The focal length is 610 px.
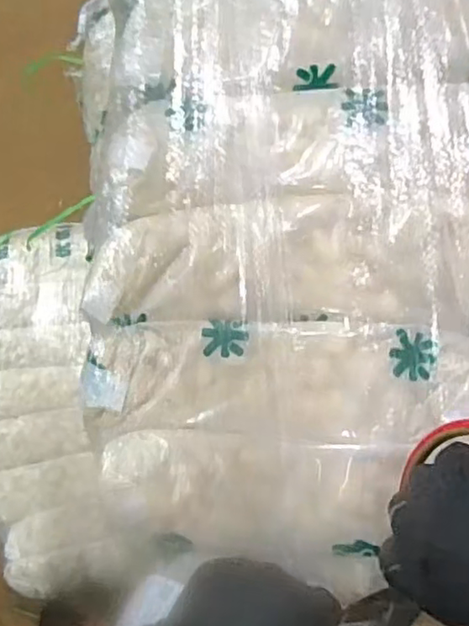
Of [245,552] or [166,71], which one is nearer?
[245,552]

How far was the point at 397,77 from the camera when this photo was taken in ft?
1.366

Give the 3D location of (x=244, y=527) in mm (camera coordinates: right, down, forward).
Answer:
(5, 135, 370)

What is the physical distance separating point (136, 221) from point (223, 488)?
18.1cm

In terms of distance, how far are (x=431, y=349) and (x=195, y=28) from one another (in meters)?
0.260

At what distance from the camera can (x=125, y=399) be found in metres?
0.396

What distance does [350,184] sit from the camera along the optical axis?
400 millimetres

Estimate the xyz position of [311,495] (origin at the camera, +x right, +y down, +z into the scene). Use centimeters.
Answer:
(4.4, 11.1, 36.4)

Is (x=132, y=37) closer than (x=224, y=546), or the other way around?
(x=224, y=546)

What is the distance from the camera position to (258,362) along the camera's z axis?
1.247 feet

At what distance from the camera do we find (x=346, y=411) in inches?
14.57

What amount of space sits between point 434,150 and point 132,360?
0.228 meters

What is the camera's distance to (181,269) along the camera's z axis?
1.299 ft

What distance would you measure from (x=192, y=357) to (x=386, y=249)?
0.134 m

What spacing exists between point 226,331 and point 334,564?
0.155 meters

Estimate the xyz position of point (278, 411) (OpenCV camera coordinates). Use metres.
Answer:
(0.025, 0.062, 0.372)

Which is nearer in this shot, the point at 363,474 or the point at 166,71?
the point at 363,474

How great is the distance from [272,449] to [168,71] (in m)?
0.255

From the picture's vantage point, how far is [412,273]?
38.6 cm

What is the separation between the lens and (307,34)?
0.428 meters

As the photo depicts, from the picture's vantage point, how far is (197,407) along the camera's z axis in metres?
0.381
